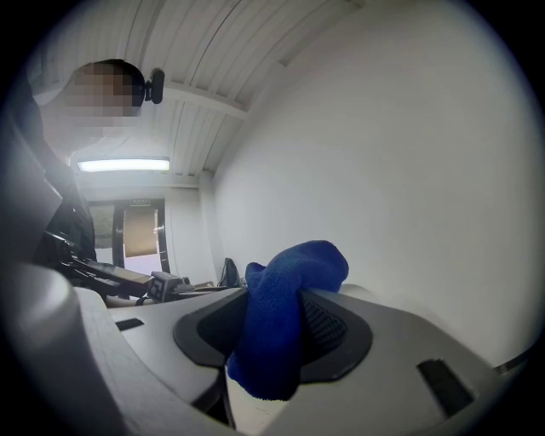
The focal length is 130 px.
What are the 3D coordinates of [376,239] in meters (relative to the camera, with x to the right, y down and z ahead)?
(0.422, 0.091, 0.441)

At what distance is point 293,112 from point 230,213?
1196 millimetres

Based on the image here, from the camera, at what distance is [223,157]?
174.7 cm

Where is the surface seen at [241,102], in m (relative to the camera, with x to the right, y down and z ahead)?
(-0.370, -1.316, 1.162)

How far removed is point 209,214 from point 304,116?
1725 millimetres

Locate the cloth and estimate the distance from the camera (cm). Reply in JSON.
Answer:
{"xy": [284, 327], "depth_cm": 8.8}

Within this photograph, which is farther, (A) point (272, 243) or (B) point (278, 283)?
(A) point (272, 243)

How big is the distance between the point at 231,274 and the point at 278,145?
1440 millimetres

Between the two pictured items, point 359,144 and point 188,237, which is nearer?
point 359,144

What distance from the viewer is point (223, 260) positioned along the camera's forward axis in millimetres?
1658

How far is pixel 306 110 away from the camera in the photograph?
0.688 m

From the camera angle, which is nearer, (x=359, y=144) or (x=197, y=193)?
(x=359, y=144)

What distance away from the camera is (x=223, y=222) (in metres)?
1.649

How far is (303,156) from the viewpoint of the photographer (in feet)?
2.372

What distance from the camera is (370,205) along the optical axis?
46.4 cm

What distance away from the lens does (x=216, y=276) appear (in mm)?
1535

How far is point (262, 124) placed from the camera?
103.3 centimetres

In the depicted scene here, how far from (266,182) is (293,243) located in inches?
19.87
